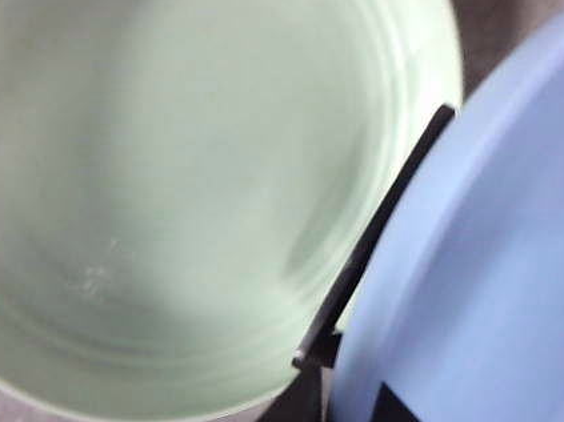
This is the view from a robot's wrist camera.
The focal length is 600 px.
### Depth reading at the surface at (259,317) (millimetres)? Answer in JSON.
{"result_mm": 246}

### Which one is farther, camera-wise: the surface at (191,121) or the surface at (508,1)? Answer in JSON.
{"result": "surface at (508,1)"}

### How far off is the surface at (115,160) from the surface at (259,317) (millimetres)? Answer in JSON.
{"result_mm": 84}

